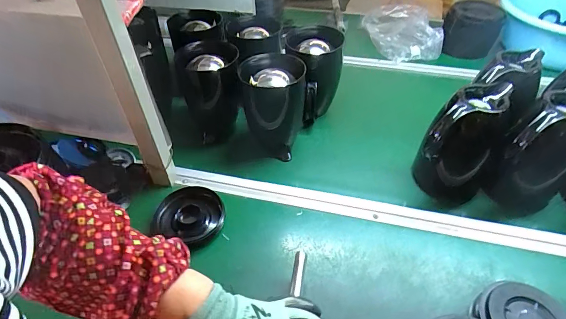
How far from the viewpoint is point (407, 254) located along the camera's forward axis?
1.901ft

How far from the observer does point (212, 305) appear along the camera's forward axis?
0.356 meters

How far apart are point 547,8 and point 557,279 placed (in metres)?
1.028

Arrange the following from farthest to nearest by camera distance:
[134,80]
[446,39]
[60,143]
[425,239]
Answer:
[446,39] → [60,143] → [425,239] → [134,80]

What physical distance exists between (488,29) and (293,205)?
854 mm

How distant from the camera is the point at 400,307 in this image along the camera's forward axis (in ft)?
1.705

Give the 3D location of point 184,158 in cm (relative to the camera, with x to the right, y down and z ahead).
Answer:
(-24.0, -0.3, 83.5)

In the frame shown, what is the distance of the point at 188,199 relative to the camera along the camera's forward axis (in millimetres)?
644

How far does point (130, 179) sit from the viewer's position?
2.258ft

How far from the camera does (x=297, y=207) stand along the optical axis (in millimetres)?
655

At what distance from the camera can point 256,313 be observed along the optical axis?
37.3 cm

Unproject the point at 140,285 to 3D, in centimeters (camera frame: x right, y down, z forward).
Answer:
(-13.8, 12.3, 33.3)

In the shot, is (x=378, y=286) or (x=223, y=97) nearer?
(x=378, y=286)

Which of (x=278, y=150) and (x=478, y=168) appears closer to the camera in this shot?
(x=478, y=168)

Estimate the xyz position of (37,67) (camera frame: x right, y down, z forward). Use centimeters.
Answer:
(-43.0, -16.1, 59.9)

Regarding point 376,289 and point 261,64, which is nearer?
point 376,289

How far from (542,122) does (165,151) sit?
25.10 inches

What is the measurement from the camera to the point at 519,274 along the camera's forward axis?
1.823 feet

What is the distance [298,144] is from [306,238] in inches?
9.43

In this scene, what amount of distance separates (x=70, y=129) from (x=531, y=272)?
2.937 feet

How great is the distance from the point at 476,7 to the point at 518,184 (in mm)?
626

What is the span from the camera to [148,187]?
2.283ft

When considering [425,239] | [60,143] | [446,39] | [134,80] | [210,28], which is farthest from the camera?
[446,39]
